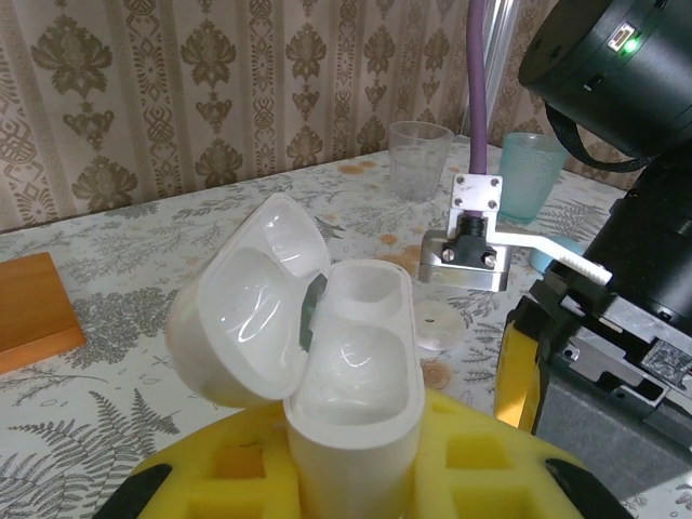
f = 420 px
Prompt: Need depth of the point at (586, 18) from the camera. Use millimetres.
Response: About 146 mm.

Prompt: The point at (82, 67) is how far from the camera, in millimetres?
Response: About 422 mm.

Prompt: Estimate the true distance between the point at (586, 18) and the point at (437, 152). Use millimetres.
Response: About 395 mm.

Prompt: what depth is the point at (653, 490) at
Use millimetres.
Response: About 250 mm.

Prompt: Range to the point at (450, 412), in millimetres?
Response: About 75 mm.

Prompt: What distance is the point at (437, 152) from the camera at, in millimetres?
Response: About 536 mm.

